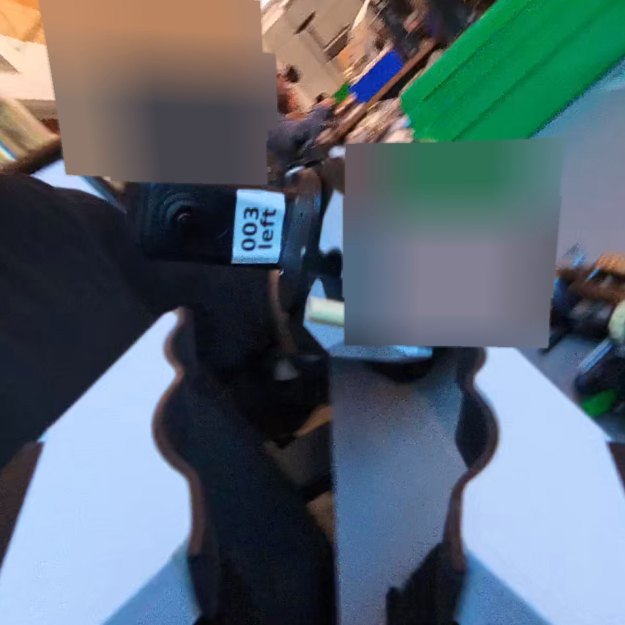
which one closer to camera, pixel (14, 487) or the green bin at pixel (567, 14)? pixel (14, 487)
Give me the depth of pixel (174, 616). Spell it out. seven centimetres
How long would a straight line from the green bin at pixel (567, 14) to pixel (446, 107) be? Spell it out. twelve centimetres
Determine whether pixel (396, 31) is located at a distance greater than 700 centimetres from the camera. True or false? false
